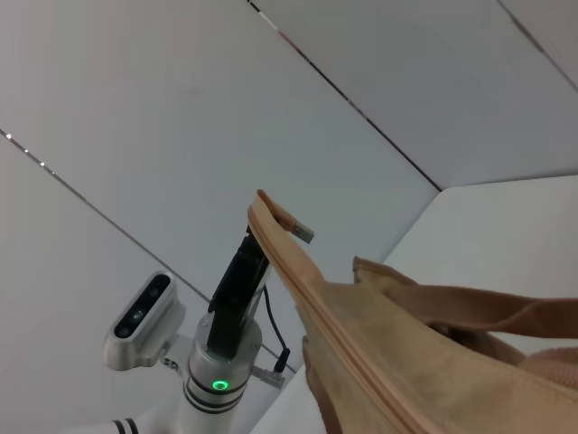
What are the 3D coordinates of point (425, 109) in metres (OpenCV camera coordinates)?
(0.189, -0.157, 0.795)

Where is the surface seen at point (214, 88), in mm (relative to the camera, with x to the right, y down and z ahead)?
(-128, -206, 869)

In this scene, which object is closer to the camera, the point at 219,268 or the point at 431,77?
the point at 431,77

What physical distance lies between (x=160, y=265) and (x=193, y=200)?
114mm

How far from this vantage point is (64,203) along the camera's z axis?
816 millimetres

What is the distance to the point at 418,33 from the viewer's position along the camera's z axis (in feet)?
2.20

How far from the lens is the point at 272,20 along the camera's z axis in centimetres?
89.2

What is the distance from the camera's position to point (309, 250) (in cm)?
91.8

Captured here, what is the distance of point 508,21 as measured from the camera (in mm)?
560

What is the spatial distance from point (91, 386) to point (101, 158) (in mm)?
344

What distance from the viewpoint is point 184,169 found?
86.0 cm

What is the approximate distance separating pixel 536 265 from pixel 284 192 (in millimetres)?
425

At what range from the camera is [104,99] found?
82.7cm

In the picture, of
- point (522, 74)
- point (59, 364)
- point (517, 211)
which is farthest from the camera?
point (59, 364)

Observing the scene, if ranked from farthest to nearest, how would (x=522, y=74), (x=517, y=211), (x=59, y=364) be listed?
(x=59, y=364), (x=517, y=211), (x=522, y=74)

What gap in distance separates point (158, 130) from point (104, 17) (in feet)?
0.59

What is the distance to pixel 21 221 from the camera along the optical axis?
2.627 feet

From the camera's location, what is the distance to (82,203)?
82.3 cm

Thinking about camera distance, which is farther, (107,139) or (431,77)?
(107,139)

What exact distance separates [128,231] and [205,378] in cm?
45.0

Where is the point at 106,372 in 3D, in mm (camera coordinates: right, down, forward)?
(-287, 234, 838)

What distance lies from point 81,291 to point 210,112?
337mm

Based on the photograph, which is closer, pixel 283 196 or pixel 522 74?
pixel 522 74
